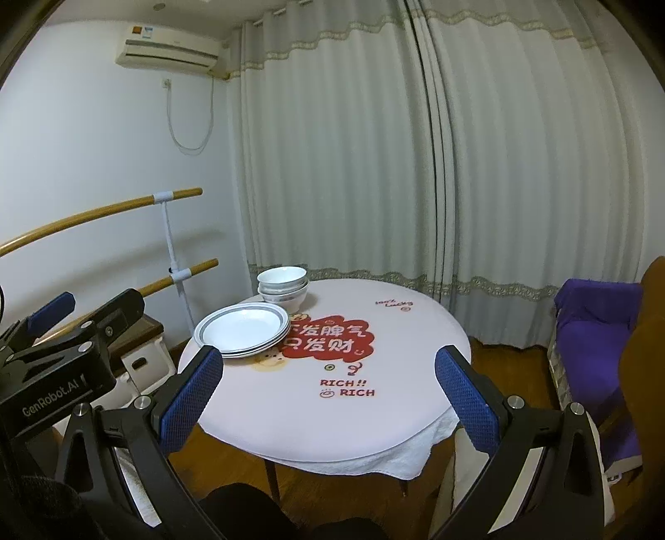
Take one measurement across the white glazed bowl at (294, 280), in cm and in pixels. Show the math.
True span ≈ 10.9 cm
Edge pixels: (260, 284), (306, 273)
Span in pixels = √((306 − 260)² + (284 − 273)²) = 47 px
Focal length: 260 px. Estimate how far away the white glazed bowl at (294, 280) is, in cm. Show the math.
Distance from the camera = focal length × true span ÷ span in pixels = 260 × 10.9 ÷ 47 = 60.3 cm
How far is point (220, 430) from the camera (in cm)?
28.0
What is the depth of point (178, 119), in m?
1.32
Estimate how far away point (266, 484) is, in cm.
70.2
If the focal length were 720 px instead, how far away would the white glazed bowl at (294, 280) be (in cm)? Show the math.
Distance from the camera = focal length × true span ÷ span in pixels = 720 × 10.9 ÷ 47 = 167.0 cm
